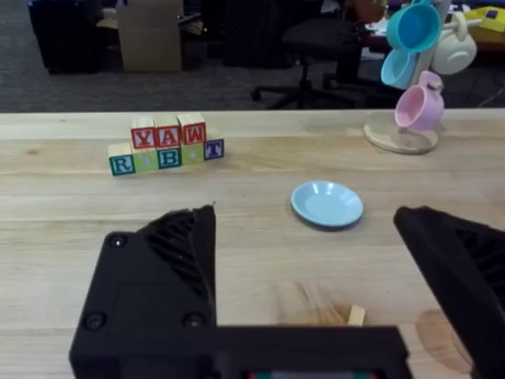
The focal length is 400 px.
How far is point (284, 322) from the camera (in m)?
0.34
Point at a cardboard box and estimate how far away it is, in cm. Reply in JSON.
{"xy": [147, 18], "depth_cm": 292.4}
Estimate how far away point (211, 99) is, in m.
2.78
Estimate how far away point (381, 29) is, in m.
1.35
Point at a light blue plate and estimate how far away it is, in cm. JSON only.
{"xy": [326, 204], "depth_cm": 46.1}
